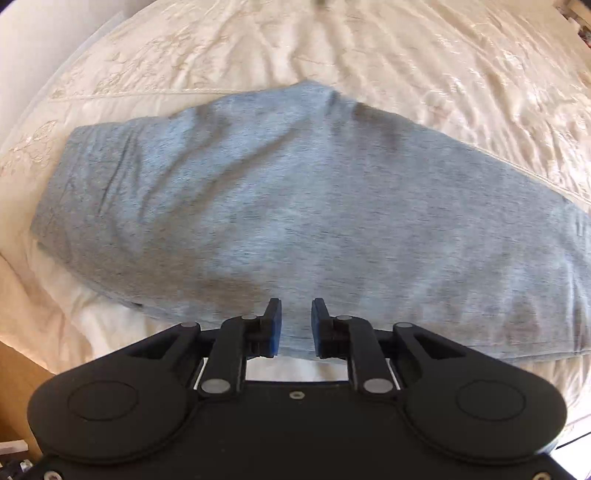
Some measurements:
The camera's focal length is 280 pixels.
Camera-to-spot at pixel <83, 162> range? 22.7cm
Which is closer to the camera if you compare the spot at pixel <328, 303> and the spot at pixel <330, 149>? the spot at pixel <328, 303>
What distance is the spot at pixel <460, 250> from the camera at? 20.1cm
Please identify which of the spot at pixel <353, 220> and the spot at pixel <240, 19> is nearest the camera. the spot at pixel <353, 220>
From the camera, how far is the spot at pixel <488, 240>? 20.2cm
